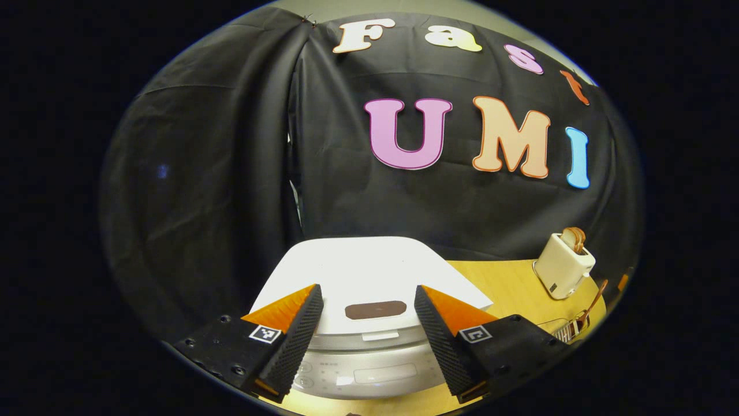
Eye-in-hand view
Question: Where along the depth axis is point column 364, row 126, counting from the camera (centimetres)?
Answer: Estimated at 58.7 centimetres.

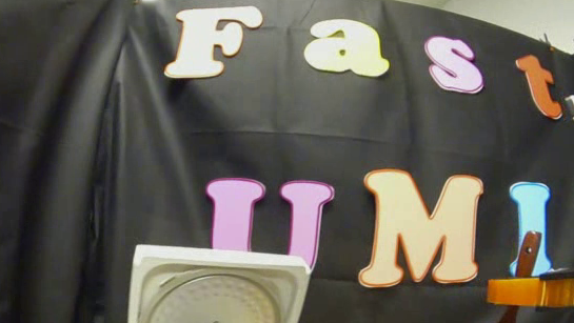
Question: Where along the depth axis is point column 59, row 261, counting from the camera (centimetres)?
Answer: Estimated at 56.5 centimetres.

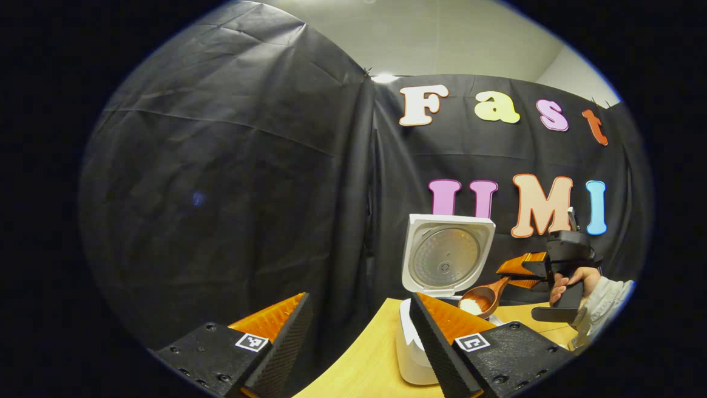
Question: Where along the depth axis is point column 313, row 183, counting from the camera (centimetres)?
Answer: Estimated at 57.8 centimetres.

